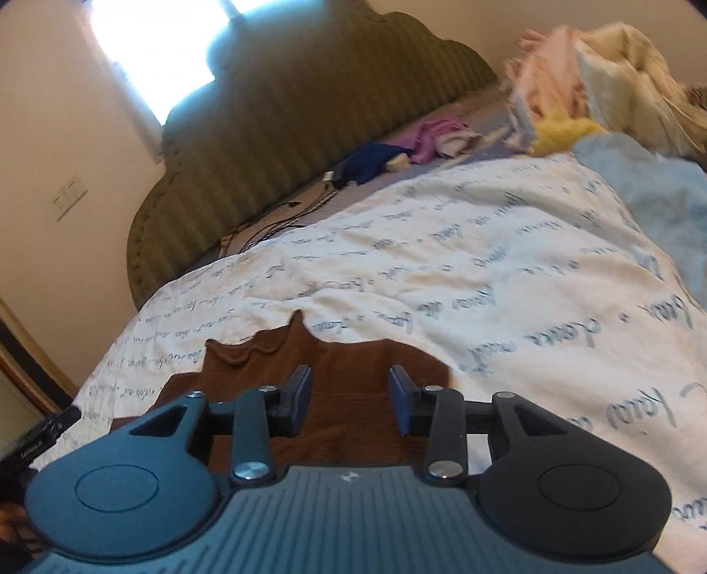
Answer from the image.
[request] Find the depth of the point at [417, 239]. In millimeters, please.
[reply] Looks like 374 mm.
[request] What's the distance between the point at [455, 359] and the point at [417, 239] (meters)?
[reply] The distance is about 0.190 m.
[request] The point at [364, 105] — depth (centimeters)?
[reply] Around 121.6 cm.
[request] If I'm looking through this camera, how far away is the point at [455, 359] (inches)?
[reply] It's 8.7 in away.
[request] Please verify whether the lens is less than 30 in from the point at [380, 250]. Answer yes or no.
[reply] yes
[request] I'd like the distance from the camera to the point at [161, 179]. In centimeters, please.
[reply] 96.3 cm from the camera.
